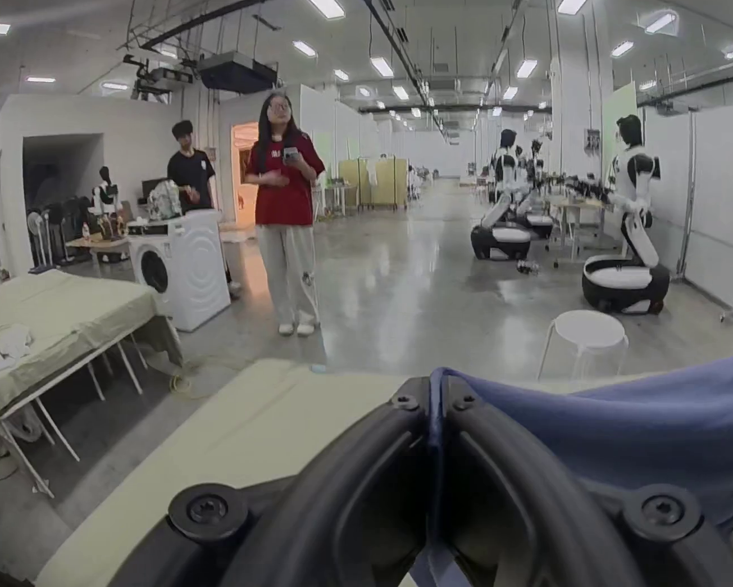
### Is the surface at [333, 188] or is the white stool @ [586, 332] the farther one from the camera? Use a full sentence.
From the camera's viewpoint, the farther of the surface at [333, 188] and the white stool @ [586, 332] is the surface at [333, 188].

